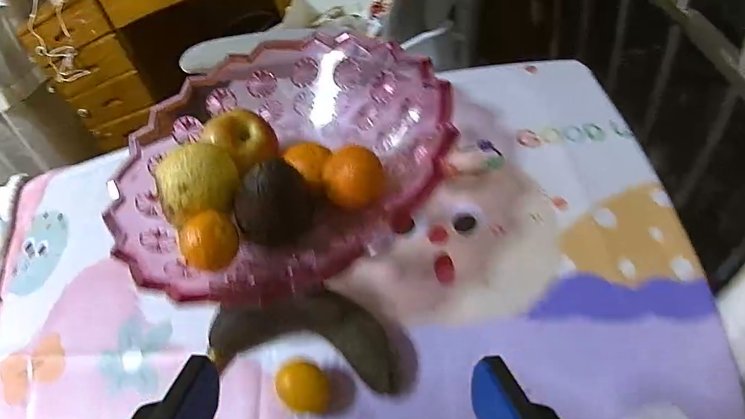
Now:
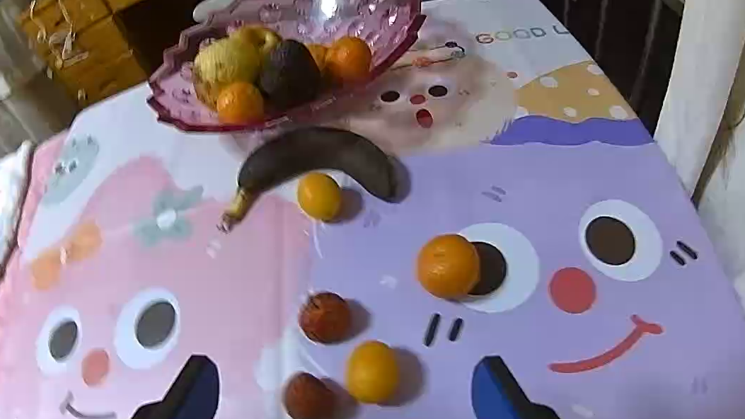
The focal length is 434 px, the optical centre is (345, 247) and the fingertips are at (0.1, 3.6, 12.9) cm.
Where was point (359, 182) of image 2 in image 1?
[352, 365]
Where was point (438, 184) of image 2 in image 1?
[452, 375]
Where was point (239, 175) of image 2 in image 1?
[210, 332]
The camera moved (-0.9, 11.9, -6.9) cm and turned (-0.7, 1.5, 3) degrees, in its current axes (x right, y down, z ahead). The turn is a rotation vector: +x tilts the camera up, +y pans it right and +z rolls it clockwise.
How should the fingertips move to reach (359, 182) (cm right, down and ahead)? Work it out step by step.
In image 1: (352, 365)
Lens distortion: small
Without the rotation = (352, 365) rotated by (0.7, -1.5, -3) degrees = (347, 359)
Parallax in y = 359 - 182 = 177 px
Pixels from centre = 359 - 247 = 112 px
Depth = (focal length * move down - pixels from centre * move ahead) / parallax = (434 * 11.9 - 112 * (-6.9)) / 177 = (5164.6 - (-772.8)) / 177 = 5937.4 / 177 = 33.5 cm
Right of the camera = (x - centre x) * depth / focal length = (359 - 345) * 33.5 / 434 = 1.1 cm
Down from the camera = (y - centre y) * depth / focal length = (182 - 247) * 33.5 / 434 = -5.0 cm
From the fingertips = (right, down, depth) - fingertips = (1.1, -5.0, 33.5) - (0.1, 3.6, 12.9) = (1.0, -8.6, 20.6) cm
Between the fingers? no
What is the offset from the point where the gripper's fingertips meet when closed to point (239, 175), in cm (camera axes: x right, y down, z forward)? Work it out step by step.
In image 1: (210, 332)
Lens distortion: small
Without the rotation = (210, 332) rotated by (0.7, -1.5, -3) degrees = (202, 334)
Parallax in y = 334 - 175 = 159 px
Pixels from centre = 334 - 247 = 87 px
Depth = (focal length * move down - pixels from centre * move ahead) / parallax = (434 * 11.9 - 87 * (-6.9)) / 159 = (5164.6 - (-600.3)) / 159 = 5764.9 / 159 = 36.3 cm
Right of the camera ~ -9.1 cm
Down from the camera ~ -6.2 cm
From the fingertips = (right, down, depth) - fingertips = (-9.1, -6.2, 36.3) - (0.1, 3.6, 12.9) = (-9.2, -9.8, 23.4) cm
Between the fingers? no
